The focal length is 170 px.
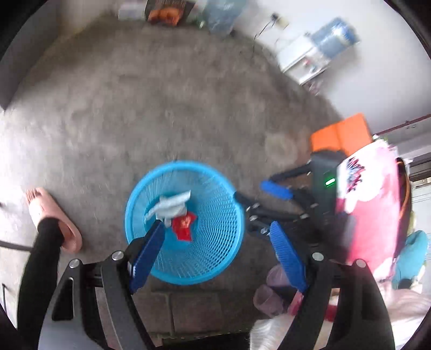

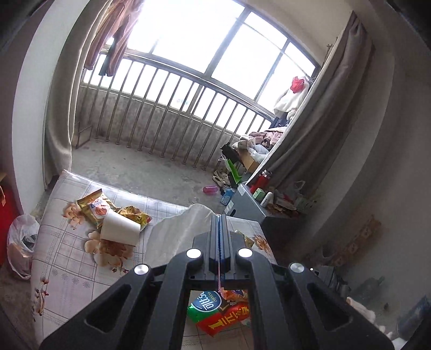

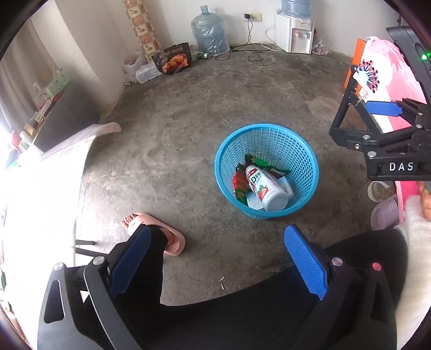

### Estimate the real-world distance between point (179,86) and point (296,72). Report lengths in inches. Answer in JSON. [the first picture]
{"estimate_in": 41.8}

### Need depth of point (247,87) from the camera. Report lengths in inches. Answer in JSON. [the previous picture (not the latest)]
{"estimate_in": 79.1}

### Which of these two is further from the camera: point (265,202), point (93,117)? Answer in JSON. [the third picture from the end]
{"estimate": "point (265,202)"}

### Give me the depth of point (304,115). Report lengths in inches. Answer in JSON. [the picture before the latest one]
{"estimate_in": 39.0}

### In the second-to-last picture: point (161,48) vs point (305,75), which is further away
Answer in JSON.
{"estimate": "point (305,75)"}

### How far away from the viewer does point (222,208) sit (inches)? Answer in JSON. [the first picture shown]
{"estimate_in": 16.8}

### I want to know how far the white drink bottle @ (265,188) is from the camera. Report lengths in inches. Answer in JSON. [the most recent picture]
{"estimate_in": 15.5}

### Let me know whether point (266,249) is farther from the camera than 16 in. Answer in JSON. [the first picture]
{"estimate": true}

